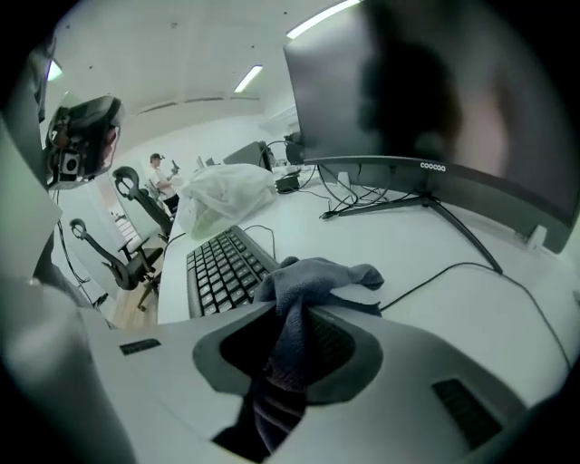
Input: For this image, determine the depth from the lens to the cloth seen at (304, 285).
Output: 10.1 centimetres
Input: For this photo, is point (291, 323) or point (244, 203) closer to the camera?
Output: point (291, 323)
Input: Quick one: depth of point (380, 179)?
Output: 33.2 centimetres
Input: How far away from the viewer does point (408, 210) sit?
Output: 24.6 centimetres
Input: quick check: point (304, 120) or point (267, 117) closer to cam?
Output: point (304, 120)
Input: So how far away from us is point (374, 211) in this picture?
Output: 27.4 centimetres
